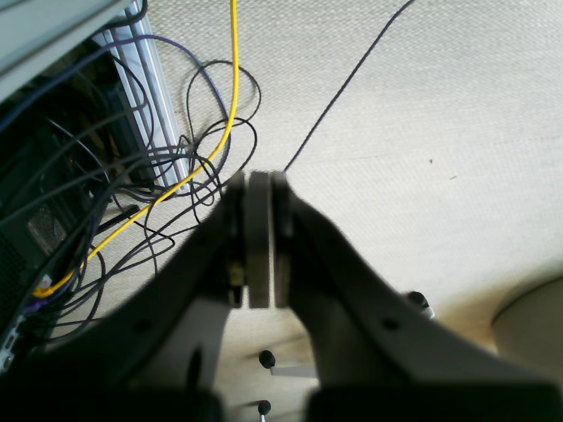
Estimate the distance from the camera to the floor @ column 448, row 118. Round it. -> 59 cm.
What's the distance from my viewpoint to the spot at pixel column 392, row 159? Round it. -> 63 cm.
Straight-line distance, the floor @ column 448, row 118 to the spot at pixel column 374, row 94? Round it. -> 15 cm.
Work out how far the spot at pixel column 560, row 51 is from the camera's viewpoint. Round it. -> 54 cm.
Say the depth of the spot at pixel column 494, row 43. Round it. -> 52 cm.
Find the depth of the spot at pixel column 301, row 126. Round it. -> 57 cm.
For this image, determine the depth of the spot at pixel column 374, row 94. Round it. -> 54 cm.
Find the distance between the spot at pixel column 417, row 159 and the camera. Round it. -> 64 cm.
